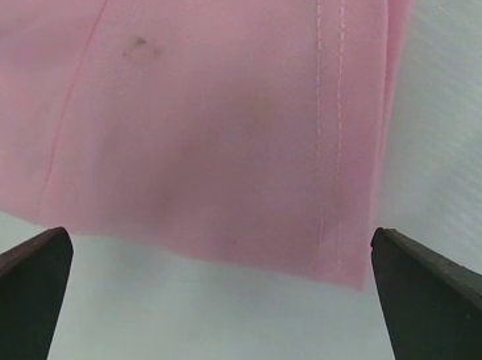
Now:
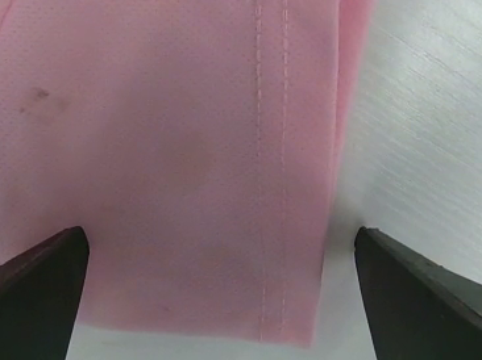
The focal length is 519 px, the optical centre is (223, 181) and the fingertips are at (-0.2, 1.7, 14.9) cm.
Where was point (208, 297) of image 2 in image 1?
[271, 232]
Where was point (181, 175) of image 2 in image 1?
[251, 118]
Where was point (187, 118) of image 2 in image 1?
[257, 70]
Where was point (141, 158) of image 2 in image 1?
[219, 102]
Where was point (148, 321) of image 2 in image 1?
[218, 250]
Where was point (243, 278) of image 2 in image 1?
[302, 217]
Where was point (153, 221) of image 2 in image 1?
[227, 157]
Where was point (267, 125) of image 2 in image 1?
[326, 73]
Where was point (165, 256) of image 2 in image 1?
[235, 190]
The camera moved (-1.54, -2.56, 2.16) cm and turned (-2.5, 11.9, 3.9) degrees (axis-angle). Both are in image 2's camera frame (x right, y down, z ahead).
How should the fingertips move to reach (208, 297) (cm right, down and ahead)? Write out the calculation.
Same point in image 1: (271, 232)
Lens distortion: small
Without the rotation = (271, 232) rotated by (2.5, -11.9, -3.9) degrees = (165, 210)
Disparity in y = 210 − 297 = -87 px
Pixels from centre = 210 − 181 = 29 px
Depth = (focal length × move down − pixels from centre × move ahead) ÷ disparity = (519 × (-2.56) − 29 × 2.16) ÷ (-87) = (-1328.64 − 62.64) ÷ (-87) = -1391.28 ÷ (-87) = 16.0 cm
Right of the camera = (x − centre x) × depth ÷ focal length = (208 − 223) × 16.0 ÷ 519 = -0.5 cm
Down from the camera = (y − centre y) × depth ÷ focal length = (297 − 181) × 16.0 ÷ 519 = 3.6 cm
From the fingertips = (right, down, depth) − fingertips = (-0.5, 3.6, 16.0) − (-0.2, 1.7, 14.9) = (-0.3, 1.9, 1.1) cm
Would closing now pinch that exact spot? no
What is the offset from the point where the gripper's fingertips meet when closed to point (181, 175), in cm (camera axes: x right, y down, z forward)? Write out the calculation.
Same point in image 1: (251, 118)
Lens distortion: small
Without the rotation = (251, 118) rotated by (2.5, -11.9, -3.9) degrees = (137, 96)
Disparity in y = 96 − 175 = -79 px
Pixels from centre = 96 − 181 = -85 px
Depth = (focal length × move down − pixels from centre × move ahead) ÷ disparity = (519 × (-2.56) − (-85) × 2.16) ÷ (-79) = (-1328.64 − (-183.6)) ÷ (-79) = -1145.04 ÷ (-79) = 14.5 cm
Right of the camera = (x − centre x) × depth ÷ focal length = (181 − 223) × 14.5 ÷ 519 = -1.2 cm
Down from the camera = (y − centre y) × depth ÷ focal length = (175 − 181) × 14.5 ÷ 519 = -0.2 cm
From the fingertips = (right, down, depth) − fingertips = (-1.2, -0.2, 14.5) − (-0.2, 1.7, 14.9) = (-1.0, -1.9, -0.4) cm
Would closing now pinch that exact spot? maybe
